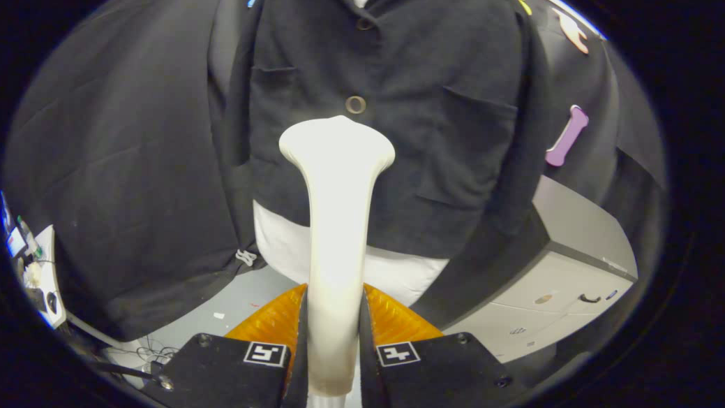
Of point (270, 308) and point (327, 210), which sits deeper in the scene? point (327, 210)
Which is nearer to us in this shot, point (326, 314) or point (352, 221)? point (326, 314)
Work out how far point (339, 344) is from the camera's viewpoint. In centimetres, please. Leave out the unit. 9.5
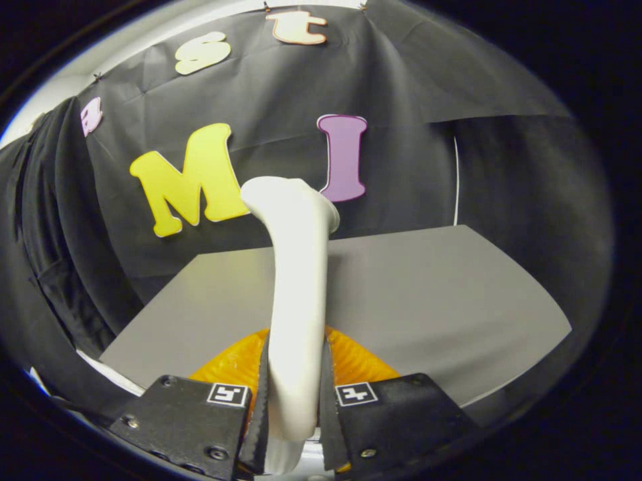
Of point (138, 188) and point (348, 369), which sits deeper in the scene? point (138, 188)
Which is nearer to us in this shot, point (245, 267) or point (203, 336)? point (203, 336)
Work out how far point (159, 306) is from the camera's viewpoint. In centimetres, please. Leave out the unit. 21.3
